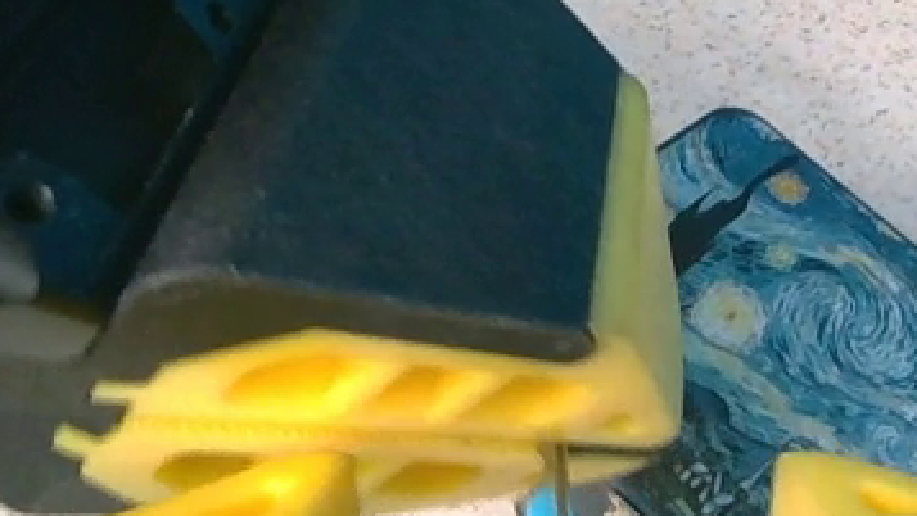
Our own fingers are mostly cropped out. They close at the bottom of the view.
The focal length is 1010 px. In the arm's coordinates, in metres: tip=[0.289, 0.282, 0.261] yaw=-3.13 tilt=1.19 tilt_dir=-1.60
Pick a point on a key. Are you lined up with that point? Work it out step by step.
Key: at (558, 483)
Spot straight below the gripper: below the image
Offset right in the image ≈ 0.001 m
Offset up in the image ≈ 0.008 m
Image right, in the arm's axes = (cos(yaw), sin(yaw)) = (cos(-3.13), sin(-3.13)) = (-1.000, -0.012)
Image up, in the arm's axes = (-sin(yaw), cos(yaw)) = (0.012, -1.000)
Move = offset right · image right + offset up · image up = 0.001 · (-1.000, -0.012) + 0.008 · (0.012, -1.000) = (-0.001, -0.008) m
Goal = tip + move = (0.289, 0.282) + (-0.001, -0.008) = (0.288, 0.274) m
Distance to move = √((-0.001)² + (-0.008)²) = 0.008 m
Lined up (within 0.02 m)? 0.008 < 0.02, so yes
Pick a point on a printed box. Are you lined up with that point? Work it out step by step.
Printed box: at (879, 363)
Spot straight below the gripper: below the image
Offset right in the image ≈ 0.111 m
Offset up in the image ≈ 0.110 m
Image right, in the arm's axes = (cos(yaw), sin(yaw)) = (cos(-3.13), sin(-3.13)) = (-1.000, -0.012)
Image up, in the arm's axes = (-sin(yaw), cos(yaw)) = (0.012, -1.000)
Move = offset right · image right + offset up · image up = 0.111 · (-1.000, -0.012) + 0.110 · (0.012, -1.000) = (-0.110, -0.111) m
Goal = tip + move = (0.289, 0.282) + (-0.110, -0.111) = (0.179, 0.171) m
Distance to move = √((-0.110)² + (-0.111)²) = 0.156 m
Lined up (within 0.02 m)? 0.156 ≥ 0.02, so no
